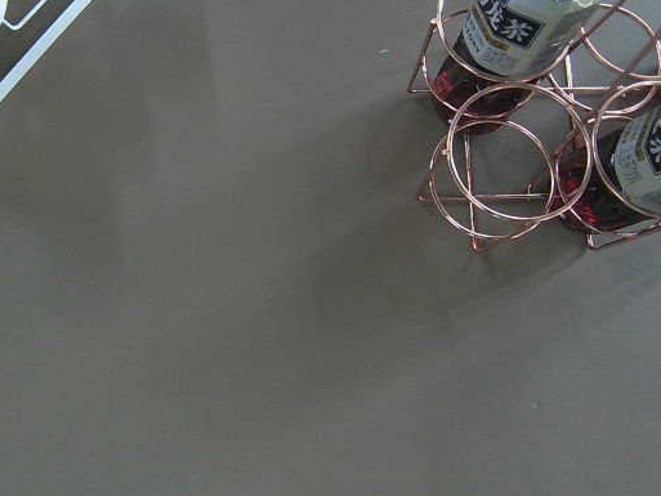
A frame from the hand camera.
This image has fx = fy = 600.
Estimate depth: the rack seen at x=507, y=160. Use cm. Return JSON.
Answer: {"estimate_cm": 47.3}
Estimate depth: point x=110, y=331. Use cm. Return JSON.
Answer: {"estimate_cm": 44.3}
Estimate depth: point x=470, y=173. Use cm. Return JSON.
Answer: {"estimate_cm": 46.9}
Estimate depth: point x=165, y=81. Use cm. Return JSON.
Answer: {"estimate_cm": 47.9}
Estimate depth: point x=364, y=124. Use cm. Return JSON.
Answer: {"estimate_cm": 47.7}
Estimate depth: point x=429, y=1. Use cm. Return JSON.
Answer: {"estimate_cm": 49.7}
